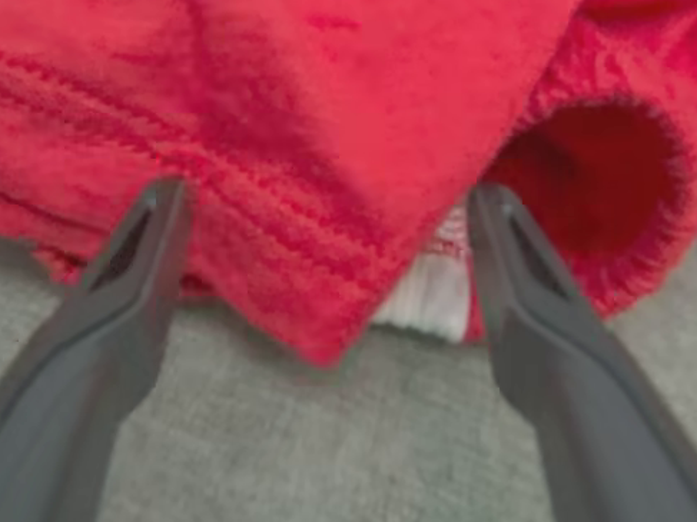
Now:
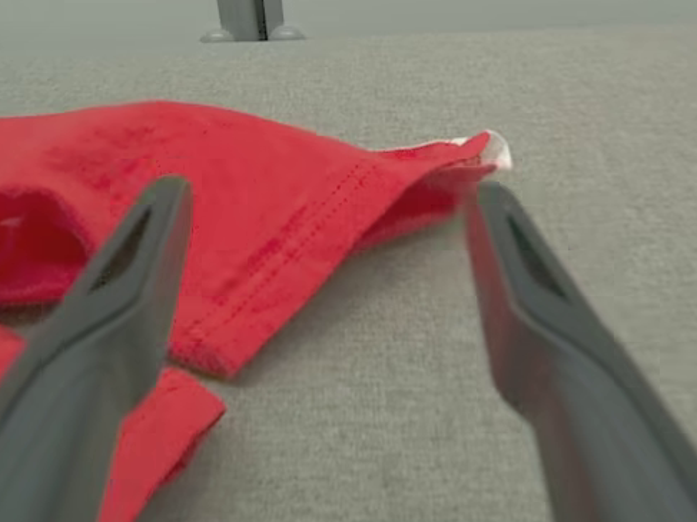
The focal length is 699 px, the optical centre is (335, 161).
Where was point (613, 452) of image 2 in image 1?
on the gripper
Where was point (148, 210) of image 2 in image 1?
on the gripper
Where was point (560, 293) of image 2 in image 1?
on the gripper
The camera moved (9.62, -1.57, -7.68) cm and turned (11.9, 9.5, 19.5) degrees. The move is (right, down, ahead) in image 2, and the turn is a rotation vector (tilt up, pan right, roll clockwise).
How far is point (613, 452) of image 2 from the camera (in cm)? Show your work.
Same point in image 1: it moves with the camera, so can't triangulate
Depth ~ 6.6 cm
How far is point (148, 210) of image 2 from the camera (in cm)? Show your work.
Same point in image 1: it moves with the camera, so can't triangulate
Depth ~ 9.6 cm
